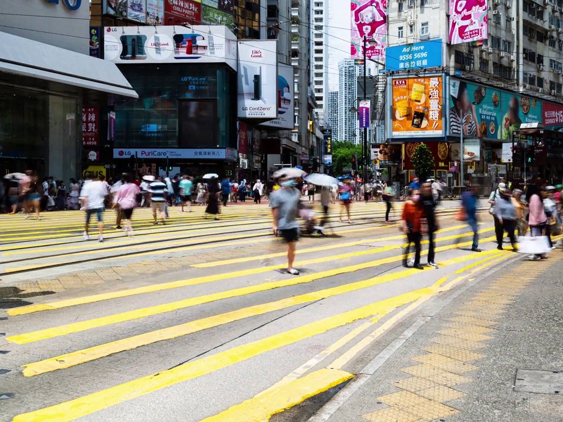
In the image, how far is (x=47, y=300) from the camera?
8.96 m

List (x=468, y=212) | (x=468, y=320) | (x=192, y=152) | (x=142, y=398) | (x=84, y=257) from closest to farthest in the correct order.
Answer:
(x=142, y=398) → (x=468, y=320) → (x=84, y=257) → (x=468, y=212) → (x=192, y=152)

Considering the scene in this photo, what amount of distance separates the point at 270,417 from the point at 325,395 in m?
0.69

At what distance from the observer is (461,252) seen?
53.8ft

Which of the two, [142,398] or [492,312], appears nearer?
[142,398]

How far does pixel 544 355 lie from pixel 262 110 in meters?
50.9

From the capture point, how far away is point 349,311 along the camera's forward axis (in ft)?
28.5

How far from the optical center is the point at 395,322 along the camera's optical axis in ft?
26.2

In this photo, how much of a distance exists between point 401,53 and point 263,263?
5072 centimetres

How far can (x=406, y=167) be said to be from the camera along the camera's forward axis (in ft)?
189

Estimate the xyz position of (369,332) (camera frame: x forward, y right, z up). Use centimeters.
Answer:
(750, 100, -139)

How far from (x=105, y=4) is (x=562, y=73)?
5276cm

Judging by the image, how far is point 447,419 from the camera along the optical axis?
15.4 ft

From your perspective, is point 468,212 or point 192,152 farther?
point 192,152

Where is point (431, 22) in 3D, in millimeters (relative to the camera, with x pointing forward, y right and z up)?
(60870, 13920, 17450)

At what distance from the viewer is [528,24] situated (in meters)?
69.4

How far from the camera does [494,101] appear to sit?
2476 inches

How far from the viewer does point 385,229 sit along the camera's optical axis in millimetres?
21225

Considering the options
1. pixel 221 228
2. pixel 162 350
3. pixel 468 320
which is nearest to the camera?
pixel 162 350

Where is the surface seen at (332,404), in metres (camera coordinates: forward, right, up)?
(5.07, 0.39, -1.49)

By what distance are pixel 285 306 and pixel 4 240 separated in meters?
10.2

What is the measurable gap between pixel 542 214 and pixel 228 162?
132 ft
